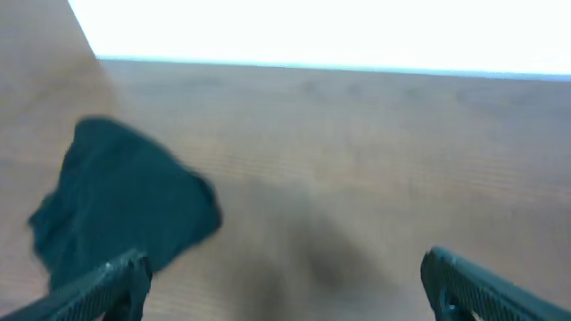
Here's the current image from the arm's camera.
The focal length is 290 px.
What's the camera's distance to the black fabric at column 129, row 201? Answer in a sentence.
Measured from the camera, the black fabric is 12.5 in away.
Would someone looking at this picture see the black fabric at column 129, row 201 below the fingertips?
Nope.
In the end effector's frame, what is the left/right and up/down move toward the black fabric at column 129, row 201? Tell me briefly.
Move 6.8 in to the left and 4.2 in down.
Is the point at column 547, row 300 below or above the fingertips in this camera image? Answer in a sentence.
The point at column 547, row 300 appears below the fingertips in the camera image.
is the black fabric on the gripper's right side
Nope
